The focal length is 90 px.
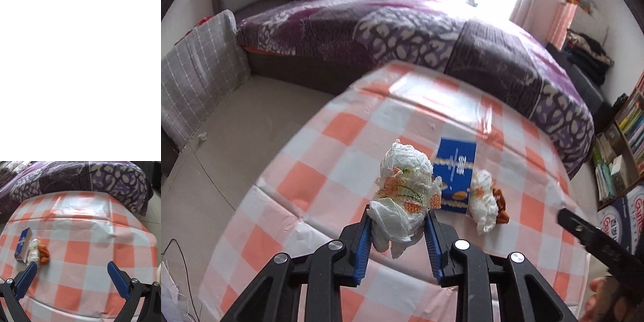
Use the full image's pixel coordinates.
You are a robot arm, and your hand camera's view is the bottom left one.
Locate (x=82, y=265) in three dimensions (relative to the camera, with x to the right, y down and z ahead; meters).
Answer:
(0.005, 0.054, 0.194)

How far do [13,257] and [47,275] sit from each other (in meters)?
0.154

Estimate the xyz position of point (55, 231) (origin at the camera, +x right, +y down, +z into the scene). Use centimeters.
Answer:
(-6.9, -2.8, 24.3)

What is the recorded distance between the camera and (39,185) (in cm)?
35.7

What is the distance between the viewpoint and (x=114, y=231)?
0.209 metres

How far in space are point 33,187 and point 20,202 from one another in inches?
7.02

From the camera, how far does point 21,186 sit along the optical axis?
0.368 meters

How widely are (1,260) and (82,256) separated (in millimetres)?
315

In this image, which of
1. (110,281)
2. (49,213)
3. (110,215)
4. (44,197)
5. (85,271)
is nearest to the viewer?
(110,281)

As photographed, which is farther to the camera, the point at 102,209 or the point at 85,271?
the point at 102,209

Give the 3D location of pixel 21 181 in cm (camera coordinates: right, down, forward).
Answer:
(-38.6, -40.0, 39.2)

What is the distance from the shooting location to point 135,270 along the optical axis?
166 mm

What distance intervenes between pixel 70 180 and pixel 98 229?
10.85 inches

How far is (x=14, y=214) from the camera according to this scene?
0.343 meters

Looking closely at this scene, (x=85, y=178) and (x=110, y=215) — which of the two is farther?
(x=85, y=178)

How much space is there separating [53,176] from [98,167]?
0.701 ft

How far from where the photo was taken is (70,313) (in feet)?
0.481

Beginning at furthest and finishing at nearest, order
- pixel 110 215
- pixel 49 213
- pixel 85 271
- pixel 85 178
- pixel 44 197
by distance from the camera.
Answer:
1. pixel 44 197
2. pixel 85 178
3. pixel 49 213
4. pixel 110 215
5. pixel 85 271

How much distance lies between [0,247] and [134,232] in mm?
487

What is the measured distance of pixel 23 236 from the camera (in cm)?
22.7

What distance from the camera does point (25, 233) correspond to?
0.229 metres

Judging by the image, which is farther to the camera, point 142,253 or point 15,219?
point 15,219

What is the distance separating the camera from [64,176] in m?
0.316
